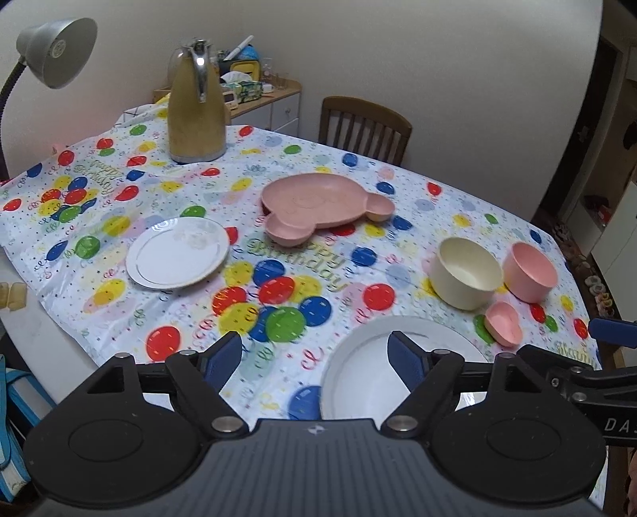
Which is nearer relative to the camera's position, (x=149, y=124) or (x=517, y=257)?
(x=517, y=257)

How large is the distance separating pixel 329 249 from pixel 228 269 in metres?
0.15

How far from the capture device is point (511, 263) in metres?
0.41

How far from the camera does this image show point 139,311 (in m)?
0.30

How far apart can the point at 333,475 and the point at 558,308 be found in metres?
0.58

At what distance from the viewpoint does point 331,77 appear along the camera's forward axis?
1.16m

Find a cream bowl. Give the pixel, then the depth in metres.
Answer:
(466, 272), 0.429 metres

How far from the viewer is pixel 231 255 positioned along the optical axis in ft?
1.32

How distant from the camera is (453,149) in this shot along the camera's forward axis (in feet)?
3.84

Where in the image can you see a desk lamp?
[52, 51]

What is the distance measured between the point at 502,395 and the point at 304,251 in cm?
37.8

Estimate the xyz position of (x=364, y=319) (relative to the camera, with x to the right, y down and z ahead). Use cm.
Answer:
(6.0, 6.6, 35.9)

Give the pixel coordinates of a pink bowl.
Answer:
(530,270)

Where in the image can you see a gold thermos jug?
[197,106]

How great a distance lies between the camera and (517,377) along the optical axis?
79 mm

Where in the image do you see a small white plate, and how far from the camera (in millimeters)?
(178, 251), 393 millimeters

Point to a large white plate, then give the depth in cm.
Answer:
[371, 373], 29.2 cm

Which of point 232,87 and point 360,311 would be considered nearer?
point 360,311

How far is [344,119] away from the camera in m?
1.26

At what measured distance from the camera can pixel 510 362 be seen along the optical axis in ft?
0.28

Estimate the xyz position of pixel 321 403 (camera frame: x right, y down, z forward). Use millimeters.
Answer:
(5, 126, 253)

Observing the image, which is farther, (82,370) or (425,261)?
(425,261)

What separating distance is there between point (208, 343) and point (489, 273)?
0.40m
